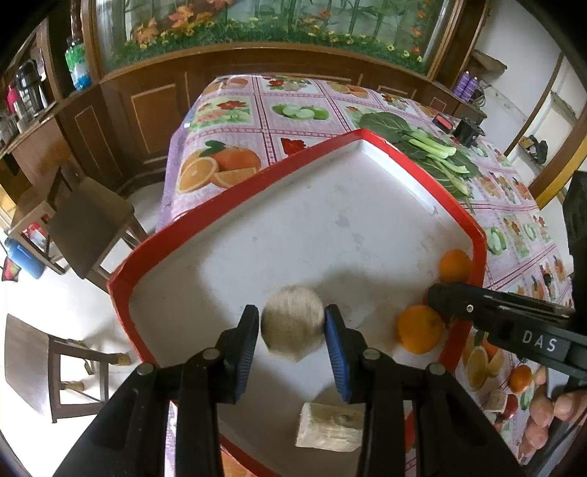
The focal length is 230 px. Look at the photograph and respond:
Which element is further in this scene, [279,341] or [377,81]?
[377,81]

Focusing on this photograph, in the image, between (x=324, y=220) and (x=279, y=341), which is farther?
(x=324, y=220)

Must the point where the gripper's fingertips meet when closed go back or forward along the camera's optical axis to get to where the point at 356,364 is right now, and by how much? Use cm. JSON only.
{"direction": "back", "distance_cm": 5.6}

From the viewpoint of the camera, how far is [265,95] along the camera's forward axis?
29.6 cm

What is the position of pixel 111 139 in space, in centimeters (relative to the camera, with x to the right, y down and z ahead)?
(-90.7, -57.3, 76.1)

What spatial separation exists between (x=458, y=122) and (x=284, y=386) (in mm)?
731

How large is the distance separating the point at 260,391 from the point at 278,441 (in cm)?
3.6

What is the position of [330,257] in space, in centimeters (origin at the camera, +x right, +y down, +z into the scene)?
(3.0, 0.4, 16.8)

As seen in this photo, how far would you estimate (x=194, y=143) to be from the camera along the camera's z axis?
0.220 metres

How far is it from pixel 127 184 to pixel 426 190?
4.585 ft

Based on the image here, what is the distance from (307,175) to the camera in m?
0.203

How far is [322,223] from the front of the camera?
0.598ft

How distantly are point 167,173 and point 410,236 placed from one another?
0.271 meters

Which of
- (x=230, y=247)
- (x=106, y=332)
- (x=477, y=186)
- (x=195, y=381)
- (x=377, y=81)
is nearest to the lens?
(x=195, y=381)

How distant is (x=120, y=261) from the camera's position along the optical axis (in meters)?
0.883

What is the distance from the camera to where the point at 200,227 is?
0.484 feet

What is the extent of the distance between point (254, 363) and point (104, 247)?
1.881 feet

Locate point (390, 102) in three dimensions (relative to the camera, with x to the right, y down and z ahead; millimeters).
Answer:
(212, -319, 365)

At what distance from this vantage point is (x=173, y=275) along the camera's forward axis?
0.449 ft

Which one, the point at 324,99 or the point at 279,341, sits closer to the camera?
the point at 279,341

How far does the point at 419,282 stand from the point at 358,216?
0.264 feet

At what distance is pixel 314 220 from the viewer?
0.600 feet

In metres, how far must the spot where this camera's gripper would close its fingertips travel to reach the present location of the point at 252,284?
0.033

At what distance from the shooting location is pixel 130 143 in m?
0.844

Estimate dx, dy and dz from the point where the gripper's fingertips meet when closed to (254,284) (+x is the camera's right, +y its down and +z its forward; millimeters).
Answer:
(-24, -14, 17)

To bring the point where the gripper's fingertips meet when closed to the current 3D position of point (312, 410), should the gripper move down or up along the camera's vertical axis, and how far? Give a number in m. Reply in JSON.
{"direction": "down", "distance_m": 0.047}

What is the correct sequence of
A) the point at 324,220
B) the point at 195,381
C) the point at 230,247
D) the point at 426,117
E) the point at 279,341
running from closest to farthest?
the point at 195,381
the point at 279,341
the point at 230,247
the point at 324,220
the point at 426,117
